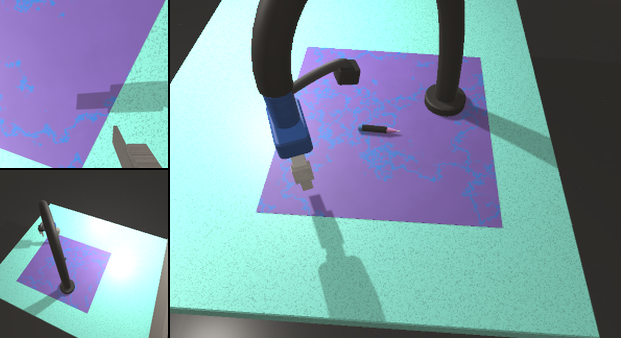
Judge whether the spot at column 51, row 119 lies more than 19 cm away from the camera. Yes or no?
Answer:
yes
How far away from the viewer does the spot at column 166, row 87 sit?
Answer:
around 25.1 cm
What's the distance between the spot at column 60, row 1 and the spot at column 47, row 84?
Answer:
around 9.4 cm
Guess how far the spot at column 60, row 1 is from the lens.
Answer:
around 21.8 cm
how far is it the spot at column 166, row 87 to the spot at column 102, row 60
Answer:
around 8.6 cm
Any idea how far the spot at column 51, row 119 is from the spot at column 113, row 162?
Answer:
around 9.9 cm
Depth to the spot at column 102, row 60, please.
Answer:
around 23.7 cm
